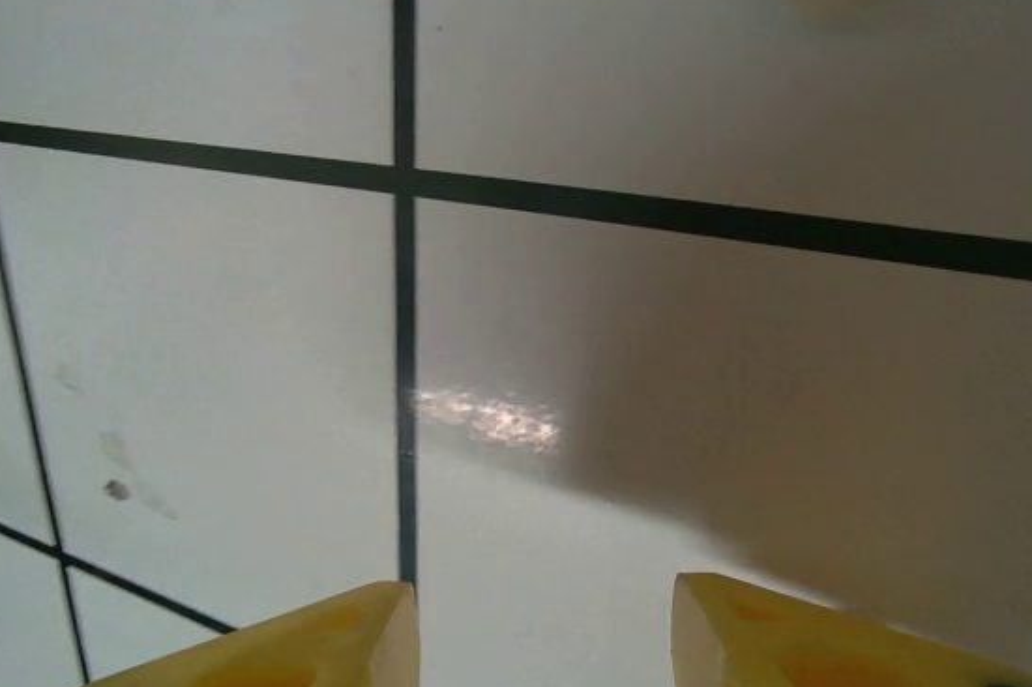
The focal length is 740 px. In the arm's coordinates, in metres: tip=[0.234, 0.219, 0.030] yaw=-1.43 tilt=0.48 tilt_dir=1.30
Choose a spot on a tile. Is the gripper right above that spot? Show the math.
Tile: at (191, 15)
Spot straight below the gripper: (597, 540)
Error right in the image ~ -0.065 m
Error up in the image ~ 0.078 m
Image right, in the arm's axes = (cos(yaw), sin(yaw)) = (cos(-1.43), sin(-1.43)) = (0.140, -0.990)
Image up, in the arm's axes = (-sin(yaw), cos(yaw)) = (0.990, 0.140)
Move = error right * image right + error up * image up = -0.065 * (0.140, -0.990) + 0.078 * (0.990, 0.140) = (0.068, 0.075) m
Target = tip + move = (0.234, 0.219) + (0.068, 0.075) = (0.302, 0.294) m
Distance to move = sqrt(0.068**2 + 0.075**2) = 0.101 m
Lined up (within 0.02 m)? 0.101 >= 0.02, so no
